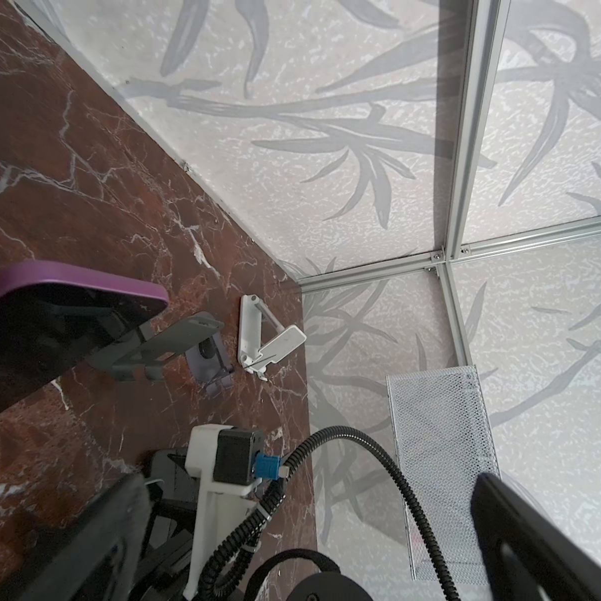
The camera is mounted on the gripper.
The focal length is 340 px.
To be at the purple phone at (45, 311), must the white folding stand at (256, 355) go farther from the camera or closer to it?
Closer.
Against the purple phone at (45, 311), is the white folding stand at (256, 355) positioned right or left in this shot?
Right.
In which vertical direction within the image would the gripper move toward the purple phone at (45, 311)?
Up.
